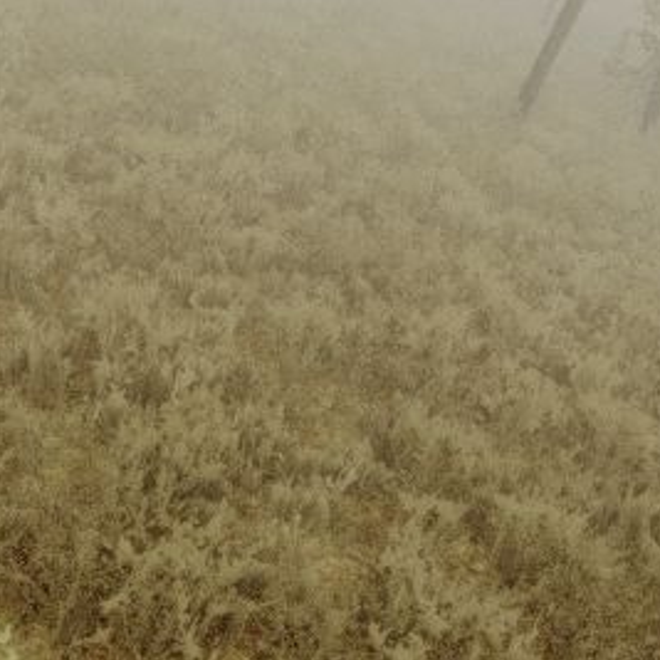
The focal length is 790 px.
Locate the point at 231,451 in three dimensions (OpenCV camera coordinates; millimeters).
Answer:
(-543, 627, 4589)

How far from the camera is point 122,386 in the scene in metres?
4.89

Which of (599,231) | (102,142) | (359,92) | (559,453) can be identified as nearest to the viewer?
(559,453)

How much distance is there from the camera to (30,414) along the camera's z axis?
13.9 ft

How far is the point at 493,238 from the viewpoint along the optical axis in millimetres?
7765

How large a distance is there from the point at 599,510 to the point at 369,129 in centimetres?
533

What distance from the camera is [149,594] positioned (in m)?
3.63

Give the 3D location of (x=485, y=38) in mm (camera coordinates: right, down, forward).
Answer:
(3421, -6412, 16388)

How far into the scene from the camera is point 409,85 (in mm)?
11391

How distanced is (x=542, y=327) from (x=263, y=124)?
358 centimetres

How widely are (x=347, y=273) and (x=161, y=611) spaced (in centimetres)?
356

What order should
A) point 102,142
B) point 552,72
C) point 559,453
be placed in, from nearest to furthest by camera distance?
point 559,453 < point 102,142 < point 552,72

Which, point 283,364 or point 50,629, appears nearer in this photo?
point 50,629

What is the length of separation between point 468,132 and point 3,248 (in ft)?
24.0

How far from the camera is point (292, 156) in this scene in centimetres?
800

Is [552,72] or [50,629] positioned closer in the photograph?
[50,629]

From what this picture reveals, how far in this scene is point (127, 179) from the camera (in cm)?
622

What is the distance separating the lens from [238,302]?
5.86 meters

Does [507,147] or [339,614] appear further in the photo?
[507,147]

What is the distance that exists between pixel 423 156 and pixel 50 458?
649cm

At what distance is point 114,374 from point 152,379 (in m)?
0.22

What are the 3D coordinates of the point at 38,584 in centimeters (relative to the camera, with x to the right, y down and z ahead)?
(-122, 103, 359)

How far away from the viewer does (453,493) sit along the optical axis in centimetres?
489
